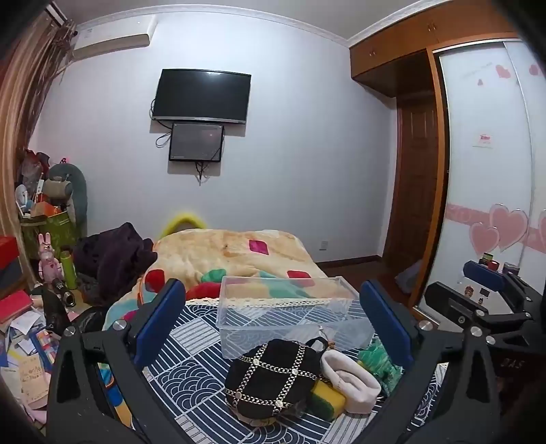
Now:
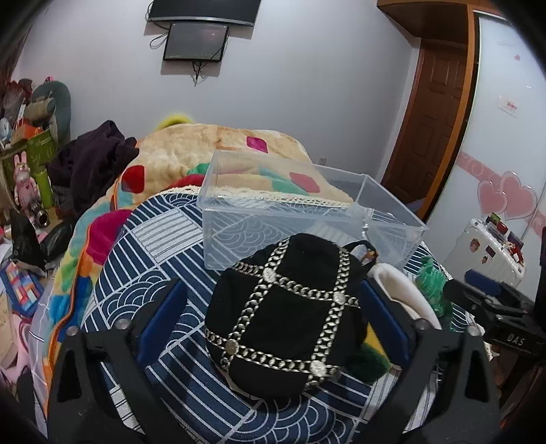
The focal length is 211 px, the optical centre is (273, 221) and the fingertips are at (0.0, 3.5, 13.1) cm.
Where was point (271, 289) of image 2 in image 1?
[257, 368]
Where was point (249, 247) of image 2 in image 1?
[251, 343]
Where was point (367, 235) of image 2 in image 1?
[327, 330]
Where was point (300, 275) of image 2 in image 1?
[273, 361]
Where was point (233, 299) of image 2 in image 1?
[238, 373]
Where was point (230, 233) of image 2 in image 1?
[238, 335]
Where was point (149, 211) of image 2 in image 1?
[180, 319]
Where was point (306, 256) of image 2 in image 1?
[277, 351]
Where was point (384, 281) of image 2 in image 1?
[329, 361]
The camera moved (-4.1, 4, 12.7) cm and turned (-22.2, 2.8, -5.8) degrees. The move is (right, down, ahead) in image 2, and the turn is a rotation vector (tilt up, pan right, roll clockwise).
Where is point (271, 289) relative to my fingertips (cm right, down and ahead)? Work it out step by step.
Same point in image 1: (257, 368)
Lens distortion: too large to triangulate
Depth by eye ≈ 11.8 cm
Right of the camera ≈ -0.1 cm
Down from the camera ≈ 4.0 cm
Offset = (right, down, depth) − fingertips = (-0.1, 4.0, 11.8) − (0.0, 3.5, 13.1) = (-0.1, 0.5, -1.3) cm
Between the fingers? yes
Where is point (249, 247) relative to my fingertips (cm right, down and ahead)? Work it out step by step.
Same point in image 1: (251, 343)
Lens distortion: too large to triangulate
Depth by eye ≈ 18.2 cm
Right of the camera = (x − centre x) × depth ÷ focal length = (249 − 273) × 18.2 ÷ 211 = -2.1 cm
Down from the camera = (y − centre y) × depth ÷ focal length = (247 − 221) × 18.2 ÷ 211 = 2.2 cm
Offset = (right, down, depth) − fingertips = (-2.1, 2.2, 18.2) − (0.0, 3.5, 13.1) = (-2.1, -1.3, 5.1) cm
Between the fingers? no
